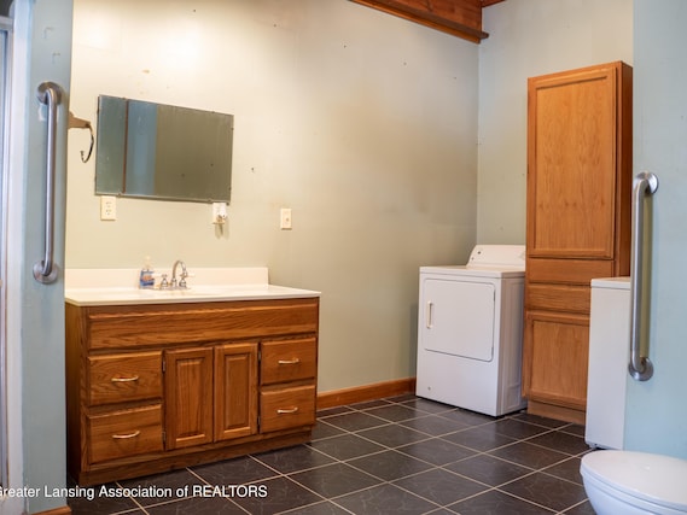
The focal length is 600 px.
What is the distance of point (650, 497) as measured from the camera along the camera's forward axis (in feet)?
4.60

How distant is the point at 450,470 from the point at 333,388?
3.89 feet

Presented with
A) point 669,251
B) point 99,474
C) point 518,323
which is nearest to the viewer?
point 669,251

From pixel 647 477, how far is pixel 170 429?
6.22 ft

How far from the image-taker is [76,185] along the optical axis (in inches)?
111

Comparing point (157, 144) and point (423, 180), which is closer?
point (157, 144)

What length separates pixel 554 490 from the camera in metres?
2.56

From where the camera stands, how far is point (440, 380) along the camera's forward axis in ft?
12.9

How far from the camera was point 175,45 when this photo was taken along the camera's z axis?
122 inches

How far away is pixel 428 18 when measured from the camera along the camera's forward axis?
14.0 ft

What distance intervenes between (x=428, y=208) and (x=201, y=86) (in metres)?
1.86

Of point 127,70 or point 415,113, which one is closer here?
point 127,70

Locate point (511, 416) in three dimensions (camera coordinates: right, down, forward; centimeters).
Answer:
(102, 97, 368)

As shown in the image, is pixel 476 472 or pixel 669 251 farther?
pixel 476 472

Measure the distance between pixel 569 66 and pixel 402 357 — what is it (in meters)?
2.30

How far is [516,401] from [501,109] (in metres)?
2.14

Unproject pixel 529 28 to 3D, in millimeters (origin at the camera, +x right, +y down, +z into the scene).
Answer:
(1332, -1644, 4319)

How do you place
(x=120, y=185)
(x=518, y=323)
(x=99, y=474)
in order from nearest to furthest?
(x=99, y=474) → (x=120, y=185) → (x=518, y=323)

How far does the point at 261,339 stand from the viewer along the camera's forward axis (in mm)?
2908

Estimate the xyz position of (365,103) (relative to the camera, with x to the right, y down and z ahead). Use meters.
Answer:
(0.14, -1.02, 3.96)

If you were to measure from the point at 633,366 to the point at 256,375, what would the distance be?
5.81 feet

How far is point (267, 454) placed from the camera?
2.93 metres

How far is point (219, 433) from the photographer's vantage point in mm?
2759
